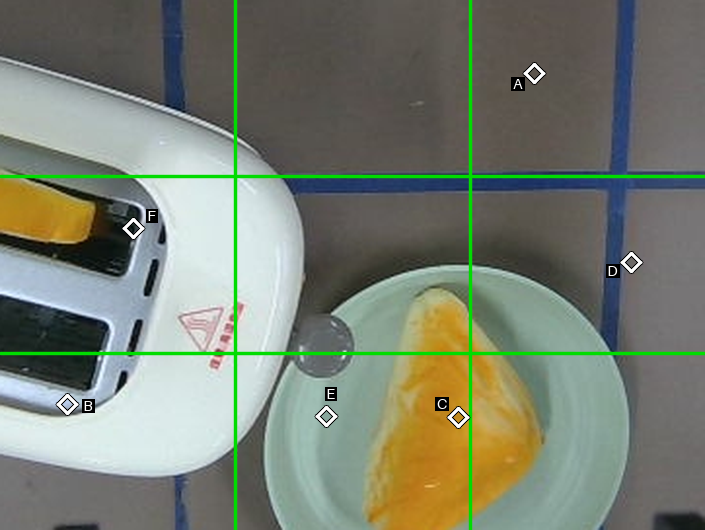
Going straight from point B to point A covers 298 millimetres.
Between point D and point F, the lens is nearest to point F.
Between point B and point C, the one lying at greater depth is point C.
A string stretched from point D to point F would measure 305 millimetres.
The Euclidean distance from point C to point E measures 78 millimetres.
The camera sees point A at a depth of 479 millimetres.
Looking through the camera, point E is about 502 millimetres away.
